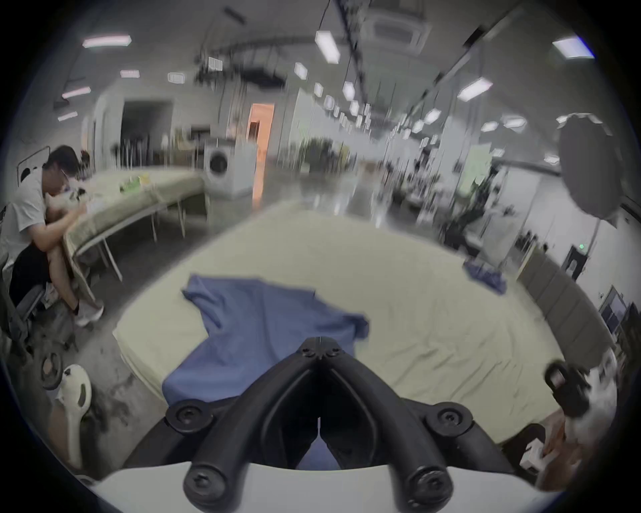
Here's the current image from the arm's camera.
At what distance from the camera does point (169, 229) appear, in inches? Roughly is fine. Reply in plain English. Looking through the camera, point (169, 229) is about 54 inches away.
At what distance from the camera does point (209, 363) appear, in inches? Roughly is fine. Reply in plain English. Looking through the camera, point (209, 363) is about 11 inches away.
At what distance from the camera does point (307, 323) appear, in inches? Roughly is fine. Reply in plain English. Looking through the camera, point (307, 323) is about 16 inches away.
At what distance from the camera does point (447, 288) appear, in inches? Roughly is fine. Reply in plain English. Looking through the camera, point (447, 288) is about 27 inches away.
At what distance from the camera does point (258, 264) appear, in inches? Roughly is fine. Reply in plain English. Looking through the camera, point (258, 264) is about 23 inches away.
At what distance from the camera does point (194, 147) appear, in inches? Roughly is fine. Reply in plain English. Looking through the camera, point (194, 147) is about 83 inches away.
